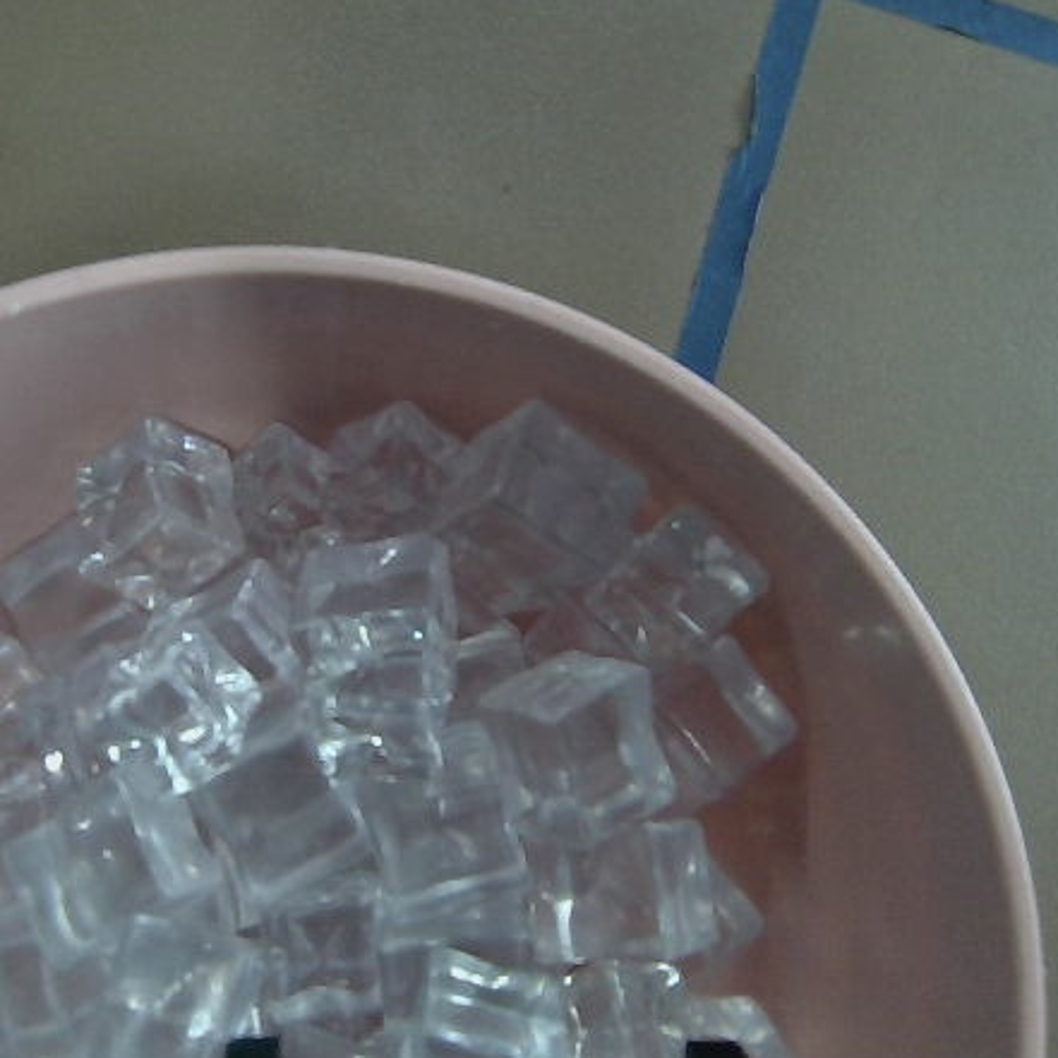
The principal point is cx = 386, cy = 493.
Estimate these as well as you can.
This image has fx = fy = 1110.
Write the position of the ice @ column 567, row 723 relative to the camera as x, y, z, in centimetres, using the axes x right, y down, z forward.
(2.9, 3.7, 18.0)
